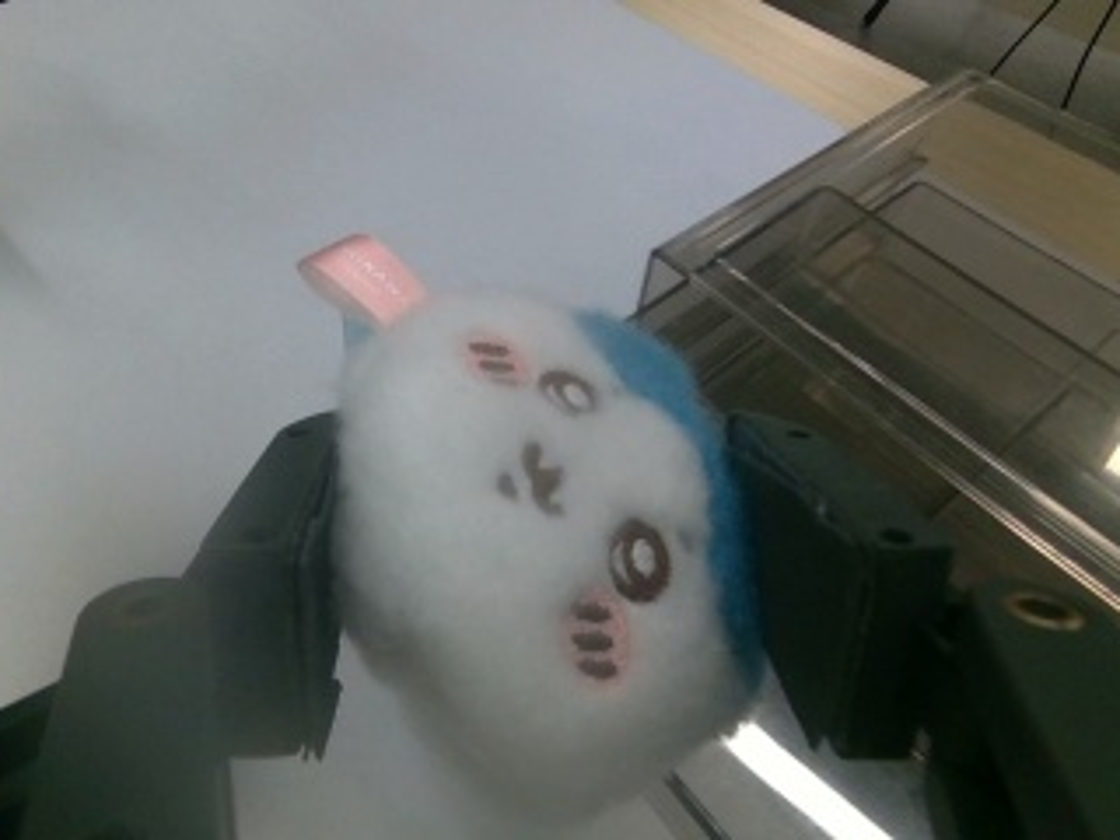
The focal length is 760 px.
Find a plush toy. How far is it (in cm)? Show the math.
Location: (540, 561)
Edges: (338, 543), (730, 491)
Apparent size = √((730 − 338)² + (543 − 491)²) = 395 px
Physical size ≈ 4.5 cm
Distance = focal length × physical size / apparent size = 760 × 4.5 / 395 = 8.7 cm
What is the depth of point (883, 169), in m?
0.223
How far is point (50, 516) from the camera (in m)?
0.260
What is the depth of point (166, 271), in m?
0.324
